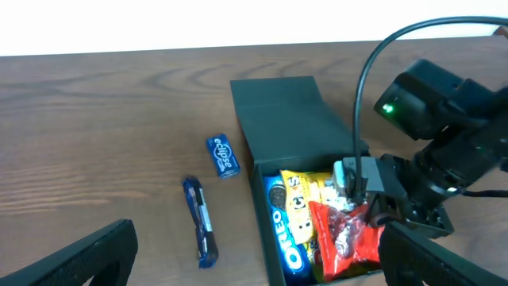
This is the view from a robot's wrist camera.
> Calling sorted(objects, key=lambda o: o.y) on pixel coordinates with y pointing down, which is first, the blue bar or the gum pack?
The gum pack.
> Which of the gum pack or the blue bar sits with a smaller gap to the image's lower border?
The blue bar.
